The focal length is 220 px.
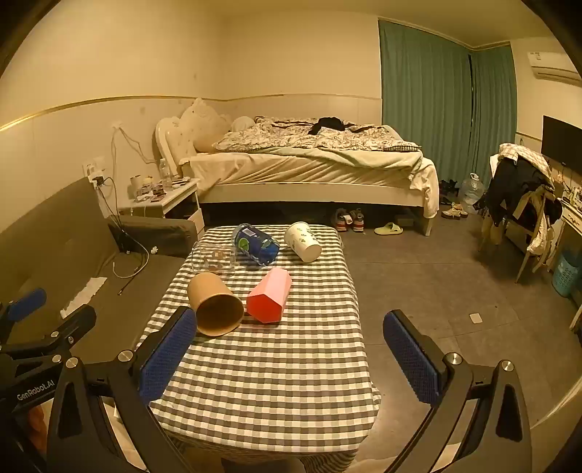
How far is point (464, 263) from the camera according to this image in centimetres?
126.7

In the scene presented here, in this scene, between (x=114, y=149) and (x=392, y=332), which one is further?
(x=114, y=149)

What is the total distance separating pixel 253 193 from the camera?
156.9 cm

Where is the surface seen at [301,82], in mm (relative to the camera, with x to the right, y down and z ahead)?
(139, -2071, 2336)

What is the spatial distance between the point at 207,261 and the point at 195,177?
1262 millimetres

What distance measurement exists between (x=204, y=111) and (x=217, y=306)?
2290 millimetres

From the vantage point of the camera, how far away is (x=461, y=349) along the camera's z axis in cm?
72.9

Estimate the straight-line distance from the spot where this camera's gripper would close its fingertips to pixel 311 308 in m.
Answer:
0.29

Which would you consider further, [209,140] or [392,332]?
[209,140]

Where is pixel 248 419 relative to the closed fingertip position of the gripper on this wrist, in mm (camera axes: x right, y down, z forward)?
(-58, 195, 97)

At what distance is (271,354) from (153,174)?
5.433 feet

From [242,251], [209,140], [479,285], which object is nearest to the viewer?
[242,251]

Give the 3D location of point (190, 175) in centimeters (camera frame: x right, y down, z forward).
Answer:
(-77.6, -52.8, 155.5)

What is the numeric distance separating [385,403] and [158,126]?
6.867ft

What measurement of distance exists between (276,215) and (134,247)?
1.20 meters

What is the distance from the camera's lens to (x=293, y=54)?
2.13 metres

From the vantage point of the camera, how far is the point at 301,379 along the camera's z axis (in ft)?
0.93

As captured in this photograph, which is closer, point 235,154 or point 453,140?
point 235,154

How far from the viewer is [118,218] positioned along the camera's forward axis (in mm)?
935

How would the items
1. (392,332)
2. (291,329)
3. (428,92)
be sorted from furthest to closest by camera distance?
(428,92) → (291,329) → (392,332)

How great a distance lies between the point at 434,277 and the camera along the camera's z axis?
1.19 metres

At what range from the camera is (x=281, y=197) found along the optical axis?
1.57m

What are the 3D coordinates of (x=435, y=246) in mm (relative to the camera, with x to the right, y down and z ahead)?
(1114, 15, 1475)

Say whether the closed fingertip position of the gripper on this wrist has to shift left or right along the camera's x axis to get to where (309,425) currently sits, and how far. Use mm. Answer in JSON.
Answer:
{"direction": "right", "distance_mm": 23}

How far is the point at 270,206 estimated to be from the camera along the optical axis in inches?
76.85

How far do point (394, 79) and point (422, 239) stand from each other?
7.492 ft

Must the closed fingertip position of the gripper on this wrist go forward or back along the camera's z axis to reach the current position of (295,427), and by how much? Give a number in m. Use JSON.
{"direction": "forward", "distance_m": 0.088}
